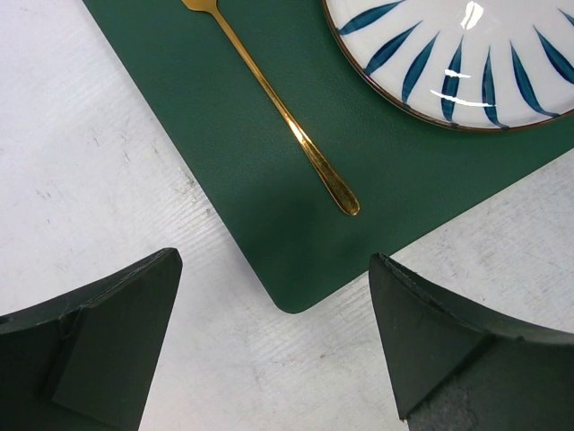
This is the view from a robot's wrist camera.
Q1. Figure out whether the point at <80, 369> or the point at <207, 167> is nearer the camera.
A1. The point at <80, 369>.

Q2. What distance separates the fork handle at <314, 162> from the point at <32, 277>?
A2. 0.204 metres.

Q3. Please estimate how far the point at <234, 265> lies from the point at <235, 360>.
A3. 0.066 metres.

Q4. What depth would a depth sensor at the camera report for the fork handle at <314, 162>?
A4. 0.221 metres.

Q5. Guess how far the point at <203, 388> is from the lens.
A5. 0.242 metres.

